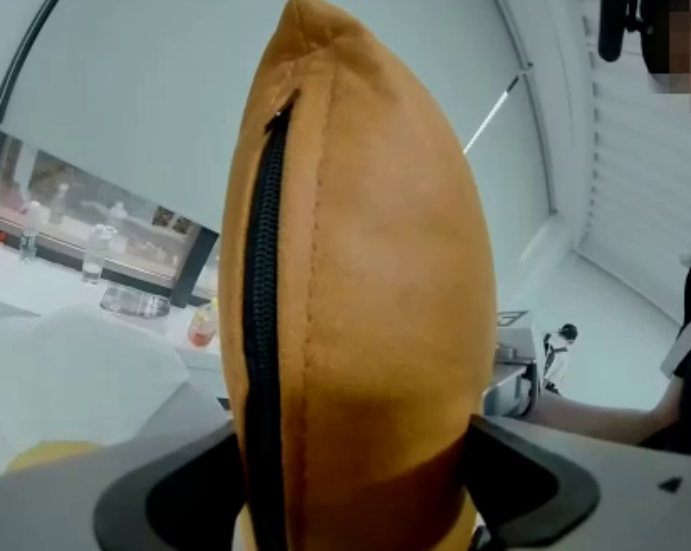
Input: How far are the fabric at (x=361, y=508) and the spot at (x=129, y=223) from each other? A rough figure will do.
Output: Close to 156 centimeters.
Input: what is distance of the spot at (x=514, y=151) to the camera
A rough figure will do.
Output: 148 centimeters or so.
Input: In terms of depth, which comes first from the camera: the spot at (x=566, y=124) or the fabric at (x=361, y=508)?
Output: The fabric at (x=361, y=508) is nearer.
